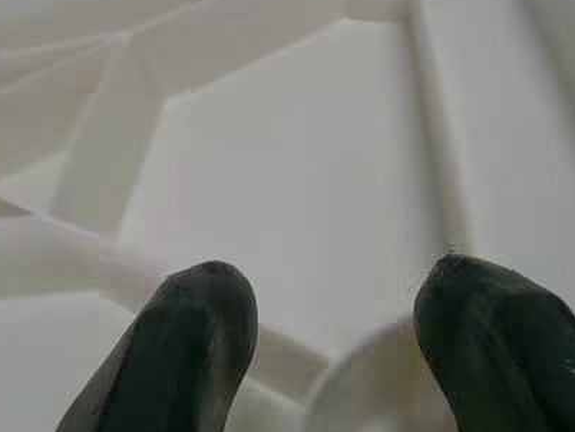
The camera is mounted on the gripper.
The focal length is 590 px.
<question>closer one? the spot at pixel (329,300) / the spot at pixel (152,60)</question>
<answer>spot at pixel (329,300)</answer>
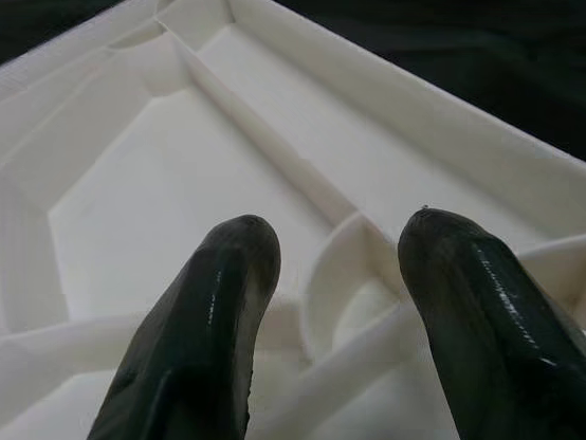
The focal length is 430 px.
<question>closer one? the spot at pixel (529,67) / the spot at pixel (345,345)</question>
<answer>spot at pixel (345,345)</answer>
